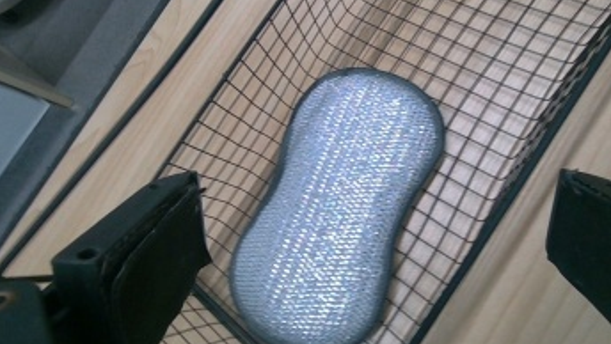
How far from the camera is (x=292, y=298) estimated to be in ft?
0.72

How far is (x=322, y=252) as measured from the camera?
21.8 centimetres

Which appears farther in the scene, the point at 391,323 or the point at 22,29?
the point at 22,29

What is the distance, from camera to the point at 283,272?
22.3 cm

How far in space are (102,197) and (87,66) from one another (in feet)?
3.93

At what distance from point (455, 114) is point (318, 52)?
11.0 centimetres

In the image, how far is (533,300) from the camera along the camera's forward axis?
194mm

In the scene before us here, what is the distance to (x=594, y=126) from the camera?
19.9 centimetres

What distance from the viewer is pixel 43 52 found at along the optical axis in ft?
4.71

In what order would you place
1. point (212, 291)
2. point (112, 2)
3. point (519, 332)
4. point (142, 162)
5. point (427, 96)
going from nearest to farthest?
point (519, 332)
point (427, 96)
point (212, 291)
point (142, 162)
point (112, 2)

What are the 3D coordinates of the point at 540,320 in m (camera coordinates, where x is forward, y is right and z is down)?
(0.191, 0.122, 0.077)

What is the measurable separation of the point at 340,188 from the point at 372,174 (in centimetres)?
2.0

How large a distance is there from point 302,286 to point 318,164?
0.07m

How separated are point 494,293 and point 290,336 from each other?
0.374 feet

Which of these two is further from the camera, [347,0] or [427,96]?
[347,0]

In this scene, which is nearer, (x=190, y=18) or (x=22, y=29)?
(x=190, y=18)

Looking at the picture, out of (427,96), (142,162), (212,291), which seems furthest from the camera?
(142,162)

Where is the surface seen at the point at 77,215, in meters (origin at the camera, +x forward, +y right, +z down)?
(0.339, -0.191, 0.036)

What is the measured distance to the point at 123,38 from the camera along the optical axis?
129.4 cm

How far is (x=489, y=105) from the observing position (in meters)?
0.23

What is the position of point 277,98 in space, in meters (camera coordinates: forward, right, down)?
(0.287, -0.020, -0.055)

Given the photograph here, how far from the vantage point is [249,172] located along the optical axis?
283 millimetres

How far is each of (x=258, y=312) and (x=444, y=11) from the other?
226 millimetres
